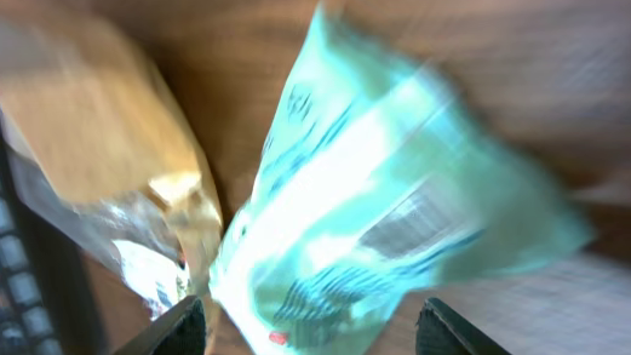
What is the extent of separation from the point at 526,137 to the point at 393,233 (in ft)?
0.14

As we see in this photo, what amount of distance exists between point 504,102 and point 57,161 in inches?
4.96

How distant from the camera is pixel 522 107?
0.321 feet

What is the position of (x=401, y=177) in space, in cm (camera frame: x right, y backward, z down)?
(2.1, -9.6, 0.0)

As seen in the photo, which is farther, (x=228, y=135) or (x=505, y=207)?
(x=228, y=135)

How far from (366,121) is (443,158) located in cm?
2.1

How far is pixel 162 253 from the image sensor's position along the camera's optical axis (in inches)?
7.18

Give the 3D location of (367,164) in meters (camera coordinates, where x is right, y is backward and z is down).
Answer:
(0.013, -0.098, -0.003)

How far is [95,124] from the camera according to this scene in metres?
0.12

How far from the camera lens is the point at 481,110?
0.10m

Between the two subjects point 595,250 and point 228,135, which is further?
point 228,135

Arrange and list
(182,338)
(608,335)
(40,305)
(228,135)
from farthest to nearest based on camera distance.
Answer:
(40,305), (228,135), (608,335), (182,338)

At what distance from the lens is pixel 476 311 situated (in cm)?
12.3

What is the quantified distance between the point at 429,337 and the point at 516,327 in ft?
0.15

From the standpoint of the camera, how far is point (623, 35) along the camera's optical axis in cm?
8.2

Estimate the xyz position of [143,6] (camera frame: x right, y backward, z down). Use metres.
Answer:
(-0.084, -0.188, -0.083)

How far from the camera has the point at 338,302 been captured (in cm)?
11.5

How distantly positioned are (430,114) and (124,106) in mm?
97

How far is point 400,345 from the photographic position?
5.83 inches

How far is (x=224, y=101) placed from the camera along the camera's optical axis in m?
0.17

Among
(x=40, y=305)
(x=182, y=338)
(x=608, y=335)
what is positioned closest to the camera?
(x=182, y=338)

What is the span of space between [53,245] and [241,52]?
329 mm

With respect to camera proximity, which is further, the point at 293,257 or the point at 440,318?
the point at 293,257
